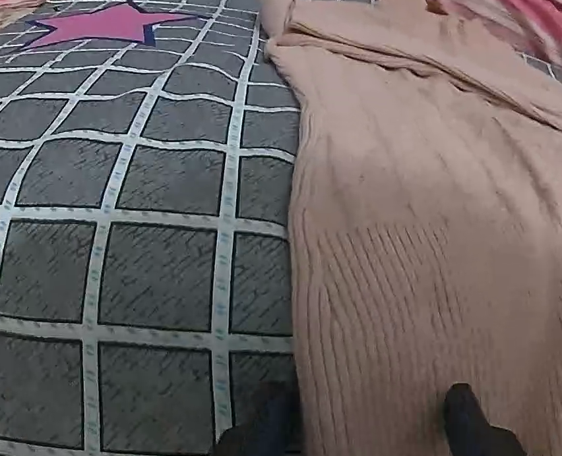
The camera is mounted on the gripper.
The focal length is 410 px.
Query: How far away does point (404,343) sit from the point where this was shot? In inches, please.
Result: 4.5
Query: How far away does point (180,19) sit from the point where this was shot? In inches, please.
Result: 12.7
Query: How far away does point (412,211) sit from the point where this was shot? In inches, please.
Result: 5.7
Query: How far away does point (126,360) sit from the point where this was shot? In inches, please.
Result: 4.4
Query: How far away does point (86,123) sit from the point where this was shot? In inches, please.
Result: 6.4
